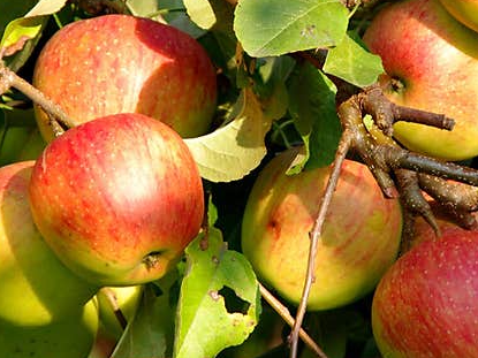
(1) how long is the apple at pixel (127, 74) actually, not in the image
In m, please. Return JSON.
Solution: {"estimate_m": 0.071}
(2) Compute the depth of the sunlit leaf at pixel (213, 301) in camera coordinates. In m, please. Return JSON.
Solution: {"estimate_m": 0.663}
